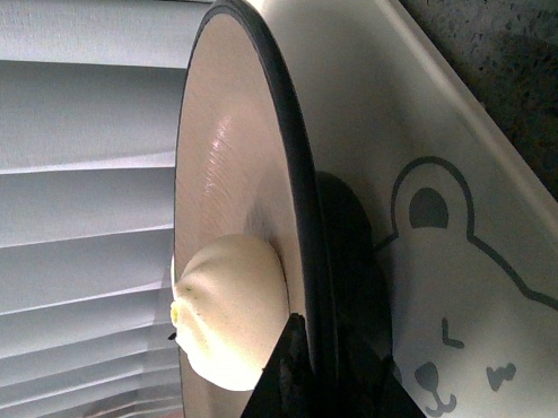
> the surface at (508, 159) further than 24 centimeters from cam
no
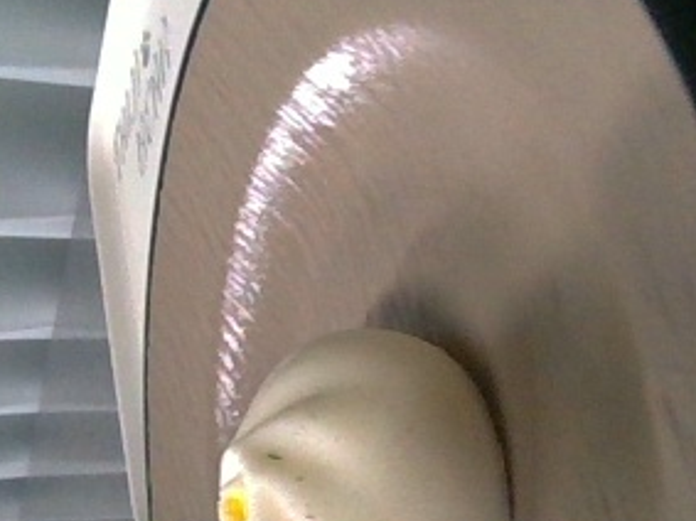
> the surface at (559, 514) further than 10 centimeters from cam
yes
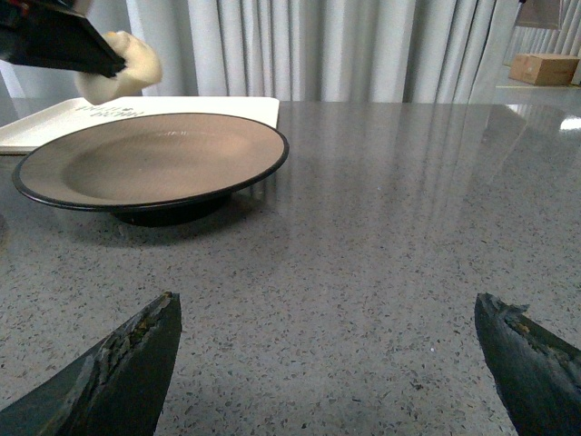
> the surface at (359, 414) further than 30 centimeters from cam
no
